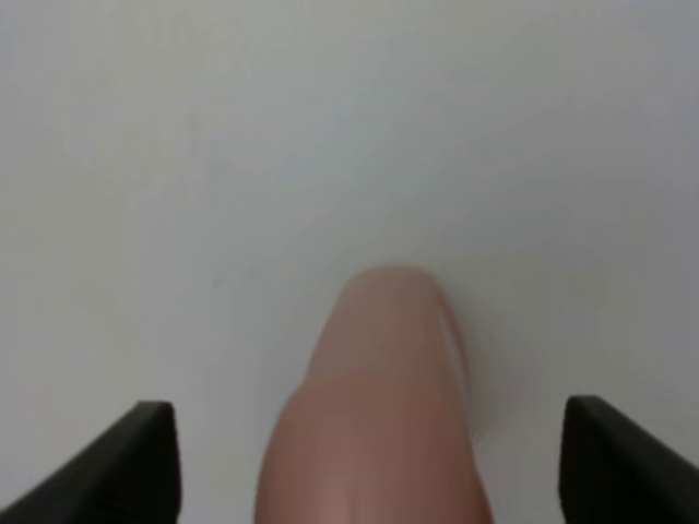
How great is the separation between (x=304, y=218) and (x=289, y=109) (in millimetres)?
27

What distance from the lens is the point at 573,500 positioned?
83 millimetres

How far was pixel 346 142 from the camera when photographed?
16.1cm

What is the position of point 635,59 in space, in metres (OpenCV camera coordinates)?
(0.065, -0.047, 0.151)

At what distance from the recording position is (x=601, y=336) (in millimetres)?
164

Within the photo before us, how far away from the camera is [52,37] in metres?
0.163

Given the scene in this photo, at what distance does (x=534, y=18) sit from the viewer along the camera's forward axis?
0.497 ft

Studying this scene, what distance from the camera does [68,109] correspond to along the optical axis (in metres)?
0.166

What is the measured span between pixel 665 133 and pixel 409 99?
0.196 ft

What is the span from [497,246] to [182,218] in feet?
0.261

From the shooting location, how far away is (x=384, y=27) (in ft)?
0.508

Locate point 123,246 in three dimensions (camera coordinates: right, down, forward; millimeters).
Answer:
(-58, -5, 171)

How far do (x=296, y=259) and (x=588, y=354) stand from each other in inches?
3.02

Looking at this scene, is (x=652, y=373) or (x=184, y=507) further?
(x=652, y=373)

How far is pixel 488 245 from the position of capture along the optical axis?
162mm

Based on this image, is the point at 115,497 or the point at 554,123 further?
the point at 554,123
